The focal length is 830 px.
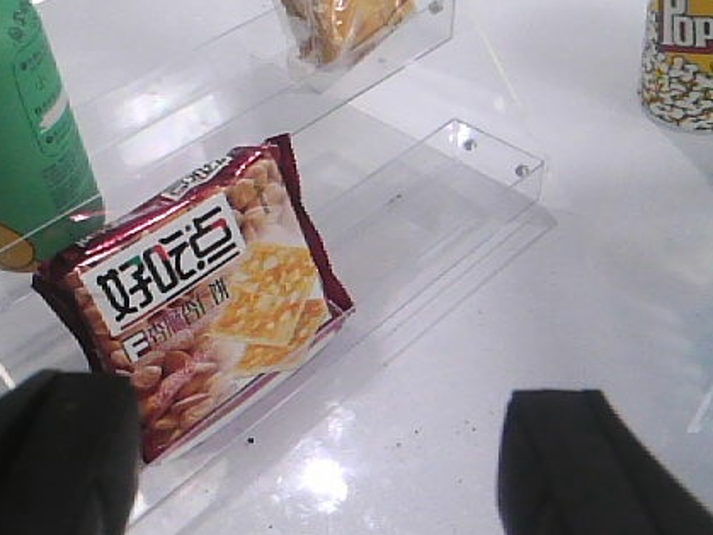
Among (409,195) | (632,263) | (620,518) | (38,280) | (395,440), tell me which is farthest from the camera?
(409,195)

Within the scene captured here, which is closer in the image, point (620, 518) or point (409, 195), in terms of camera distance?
point (620, 518)

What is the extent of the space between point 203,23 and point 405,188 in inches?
12.40

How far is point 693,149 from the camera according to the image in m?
0.599

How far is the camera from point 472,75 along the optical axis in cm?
68.7

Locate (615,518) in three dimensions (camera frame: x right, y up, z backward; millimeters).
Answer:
(26, -25, -86)

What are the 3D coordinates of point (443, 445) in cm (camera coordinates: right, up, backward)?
(4.5, -9.2, -43.9)

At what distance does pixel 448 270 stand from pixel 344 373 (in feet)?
0.340

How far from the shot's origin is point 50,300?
37.3 centimetres

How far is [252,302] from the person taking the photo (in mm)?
429

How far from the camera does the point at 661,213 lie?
1.822 ft

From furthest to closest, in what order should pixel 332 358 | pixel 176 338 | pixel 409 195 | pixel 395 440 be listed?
pixel 409 195, pixel 332 358, pixel 395 440, pixel 176 338

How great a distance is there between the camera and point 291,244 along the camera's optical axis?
43.9 cm

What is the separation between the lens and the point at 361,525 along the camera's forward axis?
41.0cm

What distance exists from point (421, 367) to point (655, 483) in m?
0.386

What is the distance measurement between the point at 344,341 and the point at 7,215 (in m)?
0.202

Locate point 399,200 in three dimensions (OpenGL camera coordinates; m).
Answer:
(0.030, 0.047, -0.582)

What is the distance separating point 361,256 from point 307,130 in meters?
0.150

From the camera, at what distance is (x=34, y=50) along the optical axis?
34.4 cm

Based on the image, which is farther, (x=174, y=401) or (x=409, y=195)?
(x=409, y=195)

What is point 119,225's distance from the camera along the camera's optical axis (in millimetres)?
386

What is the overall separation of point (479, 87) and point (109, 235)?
385mm

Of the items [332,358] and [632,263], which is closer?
[332,358]
